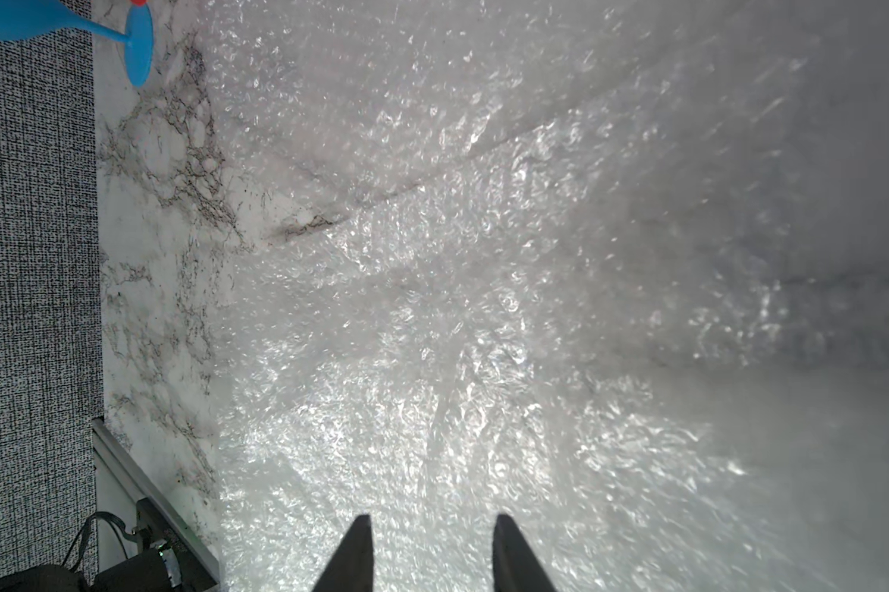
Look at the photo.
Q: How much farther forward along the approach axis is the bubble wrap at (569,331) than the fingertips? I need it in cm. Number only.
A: 8.3
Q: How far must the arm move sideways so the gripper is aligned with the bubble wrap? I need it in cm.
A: right: 5.5
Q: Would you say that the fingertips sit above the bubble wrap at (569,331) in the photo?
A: no
